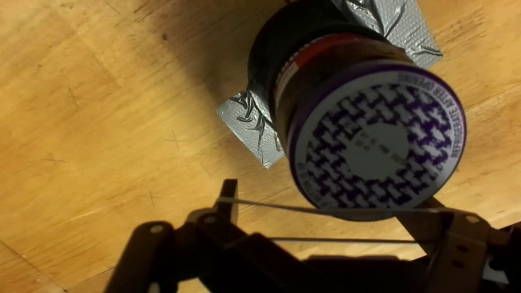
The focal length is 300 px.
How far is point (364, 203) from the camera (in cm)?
12.6
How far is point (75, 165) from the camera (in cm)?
26.6
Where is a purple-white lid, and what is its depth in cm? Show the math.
Position in the image: (377, 134)
Endpoints: (288, 134), (465, 134)
Span in pixels = 465 - 288 = 177 px
Real span ≈ 6.6 cm
Depth = focal length * real span / span in pixels = 300 * 6.6 / 177 = 11.2 cm
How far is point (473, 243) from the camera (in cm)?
9.4
